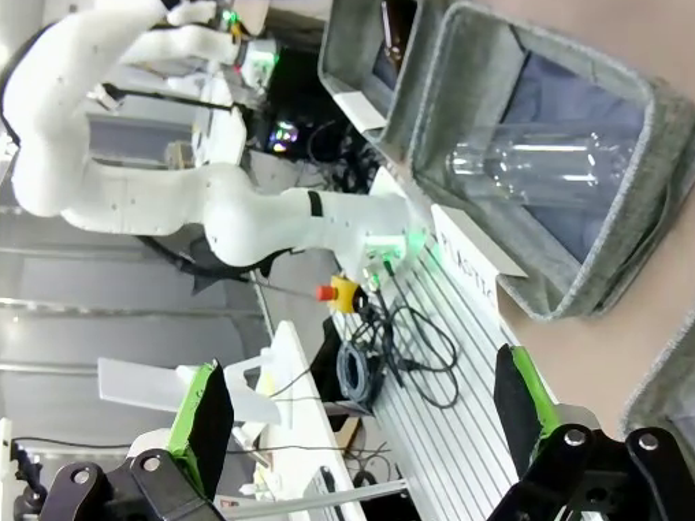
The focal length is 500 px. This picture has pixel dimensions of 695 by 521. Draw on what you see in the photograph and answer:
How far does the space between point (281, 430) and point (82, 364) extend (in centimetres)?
244.0

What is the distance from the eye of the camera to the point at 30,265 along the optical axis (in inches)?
128.99

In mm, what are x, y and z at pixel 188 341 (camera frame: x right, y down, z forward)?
(-1174, 598, 3527)

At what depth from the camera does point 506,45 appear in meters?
0.514

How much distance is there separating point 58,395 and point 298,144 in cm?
223.4

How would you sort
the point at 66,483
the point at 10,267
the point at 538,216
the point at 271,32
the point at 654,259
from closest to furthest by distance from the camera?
the point at 66,483
the point at 654,259
the point at 538,216
the point at 271,32
the point at 10,267

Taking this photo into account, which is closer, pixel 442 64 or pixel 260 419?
pixel 442 64

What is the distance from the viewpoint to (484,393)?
0.765m

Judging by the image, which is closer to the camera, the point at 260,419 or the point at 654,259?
the point at 654,259

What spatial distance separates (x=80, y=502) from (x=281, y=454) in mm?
1224

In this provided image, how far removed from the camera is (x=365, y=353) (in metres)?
1.023

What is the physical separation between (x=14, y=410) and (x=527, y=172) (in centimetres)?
325.5

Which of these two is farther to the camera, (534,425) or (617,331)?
(617,331)

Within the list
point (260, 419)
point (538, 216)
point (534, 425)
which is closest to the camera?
point (534, 425)

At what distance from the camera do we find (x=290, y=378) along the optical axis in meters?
1.212

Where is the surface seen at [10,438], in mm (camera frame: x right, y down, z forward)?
(-413, 220, 487)

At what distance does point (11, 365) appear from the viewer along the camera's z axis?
2.738 meters

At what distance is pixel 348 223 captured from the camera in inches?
37.12

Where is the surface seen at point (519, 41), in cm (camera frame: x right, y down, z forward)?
(19.6, -24.9, 50.9)

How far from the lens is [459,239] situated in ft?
1.698

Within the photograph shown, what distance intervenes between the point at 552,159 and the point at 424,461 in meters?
0.626

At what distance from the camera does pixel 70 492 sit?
8.4cm

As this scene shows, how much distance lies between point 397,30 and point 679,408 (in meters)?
0.634
